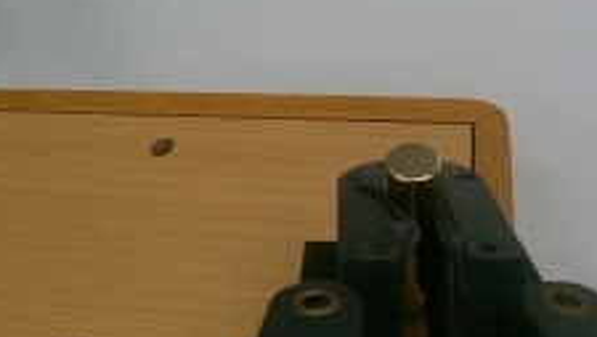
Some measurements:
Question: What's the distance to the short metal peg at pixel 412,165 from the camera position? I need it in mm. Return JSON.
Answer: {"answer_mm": 94}

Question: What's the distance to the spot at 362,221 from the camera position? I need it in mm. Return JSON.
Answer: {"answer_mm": 87}

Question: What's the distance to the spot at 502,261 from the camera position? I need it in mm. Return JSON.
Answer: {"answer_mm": 72}

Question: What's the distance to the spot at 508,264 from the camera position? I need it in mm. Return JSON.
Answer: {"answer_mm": 72}

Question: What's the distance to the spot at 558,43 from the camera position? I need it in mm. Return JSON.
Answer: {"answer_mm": 211}

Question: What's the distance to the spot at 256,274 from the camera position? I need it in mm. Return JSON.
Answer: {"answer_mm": 104}

